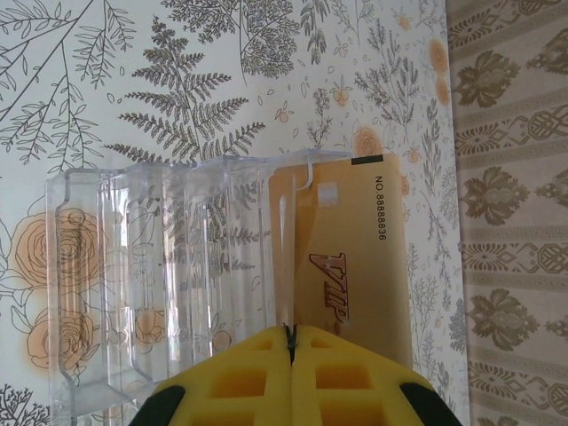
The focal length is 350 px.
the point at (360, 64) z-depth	31 centimeters.
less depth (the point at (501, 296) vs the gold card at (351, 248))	The gold card at (351, 248).
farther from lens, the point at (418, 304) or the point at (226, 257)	The point at (418, 304).
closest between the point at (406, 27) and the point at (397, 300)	The point at (397, 300).
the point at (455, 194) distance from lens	39 centimeters.
